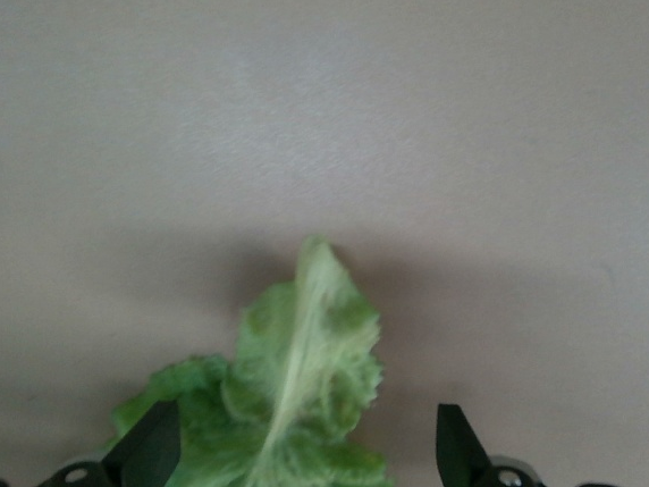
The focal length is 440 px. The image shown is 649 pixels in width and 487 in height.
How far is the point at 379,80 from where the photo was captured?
17.4 centimetres

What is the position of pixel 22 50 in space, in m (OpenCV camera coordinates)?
(-0.118, -0.075, 0.177)

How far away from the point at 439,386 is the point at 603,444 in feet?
0.253

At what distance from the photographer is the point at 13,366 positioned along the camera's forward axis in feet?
0.612

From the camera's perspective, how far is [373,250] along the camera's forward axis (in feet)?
0.588

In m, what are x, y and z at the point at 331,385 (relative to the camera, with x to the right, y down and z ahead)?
(0.003, 0.055, 0.168)

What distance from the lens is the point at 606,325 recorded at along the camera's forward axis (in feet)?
0.586

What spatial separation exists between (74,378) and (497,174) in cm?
19.5

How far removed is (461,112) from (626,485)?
177 mm

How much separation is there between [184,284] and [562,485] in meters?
0.185

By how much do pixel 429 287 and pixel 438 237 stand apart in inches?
0.82

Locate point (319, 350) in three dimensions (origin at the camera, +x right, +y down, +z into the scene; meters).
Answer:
(-0.002, 0.040, 0.162)

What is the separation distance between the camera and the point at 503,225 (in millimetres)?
177

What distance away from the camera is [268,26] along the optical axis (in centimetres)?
17.3

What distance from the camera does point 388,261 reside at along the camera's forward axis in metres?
0.179

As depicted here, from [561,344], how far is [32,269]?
222mm

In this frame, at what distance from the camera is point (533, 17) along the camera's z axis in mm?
170

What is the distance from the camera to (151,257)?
18.2 cm
